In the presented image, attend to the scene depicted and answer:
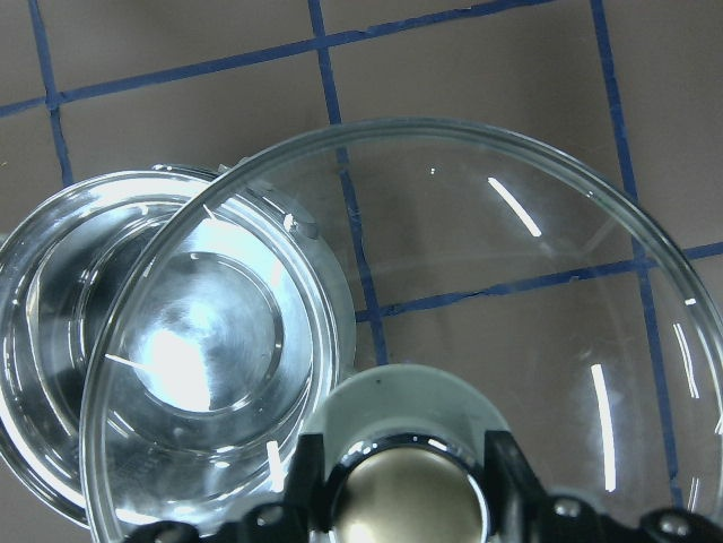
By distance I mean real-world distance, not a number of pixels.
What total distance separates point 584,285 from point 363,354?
0.200 meters

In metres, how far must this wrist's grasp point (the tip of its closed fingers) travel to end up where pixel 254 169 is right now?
0.122

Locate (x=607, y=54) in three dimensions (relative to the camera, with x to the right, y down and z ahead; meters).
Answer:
(0.206, -0.183, 0.443)

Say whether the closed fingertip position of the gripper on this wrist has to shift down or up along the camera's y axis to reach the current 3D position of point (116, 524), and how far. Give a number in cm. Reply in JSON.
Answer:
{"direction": "down", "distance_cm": 4.3}

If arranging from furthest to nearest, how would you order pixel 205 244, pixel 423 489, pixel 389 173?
pixel 389 173 → pixel 205 244 → pixel 423 489

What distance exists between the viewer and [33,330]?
365 mm

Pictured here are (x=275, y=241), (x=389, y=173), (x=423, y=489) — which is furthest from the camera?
(x=389, y=173)

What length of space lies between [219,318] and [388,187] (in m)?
0.173

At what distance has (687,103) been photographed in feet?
1.450

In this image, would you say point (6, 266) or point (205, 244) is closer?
point (6, 266)

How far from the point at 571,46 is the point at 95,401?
0.439 metres

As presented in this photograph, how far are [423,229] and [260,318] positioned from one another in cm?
15.5

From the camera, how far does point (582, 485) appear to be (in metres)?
0.455

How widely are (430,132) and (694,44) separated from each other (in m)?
0.372

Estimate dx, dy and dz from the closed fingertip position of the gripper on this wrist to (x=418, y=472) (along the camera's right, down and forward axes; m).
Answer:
(0.002, -0.006, -0.025)

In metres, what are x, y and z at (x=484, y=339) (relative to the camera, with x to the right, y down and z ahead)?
(0.104, 0.059, 0.456)

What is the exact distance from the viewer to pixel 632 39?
0.441m

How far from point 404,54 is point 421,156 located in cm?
9.4

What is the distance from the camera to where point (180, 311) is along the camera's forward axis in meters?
0.412

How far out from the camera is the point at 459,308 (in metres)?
0.456

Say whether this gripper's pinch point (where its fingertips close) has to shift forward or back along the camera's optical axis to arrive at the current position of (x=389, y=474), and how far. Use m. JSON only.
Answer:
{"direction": "back", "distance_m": 0.024}

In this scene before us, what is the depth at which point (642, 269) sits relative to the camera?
17.67 inches

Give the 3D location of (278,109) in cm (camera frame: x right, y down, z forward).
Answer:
(-7.4, -14.0, 45.4)

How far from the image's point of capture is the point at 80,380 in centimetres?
39.9

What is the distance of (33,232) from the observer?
33.6 centimetres

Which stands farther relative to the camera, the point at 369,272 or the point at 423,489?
the point at 369,272
